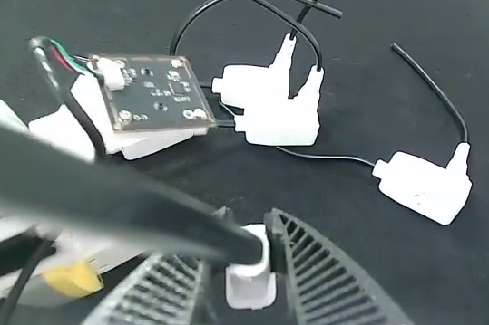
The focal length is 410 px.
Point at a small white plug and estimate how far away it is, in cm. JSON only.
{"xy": [269, 122], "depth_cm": 27.3}
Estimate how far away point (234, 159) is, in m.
0.278
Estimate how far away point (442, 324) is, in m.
0.222
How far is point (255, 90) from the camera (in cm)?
29.5
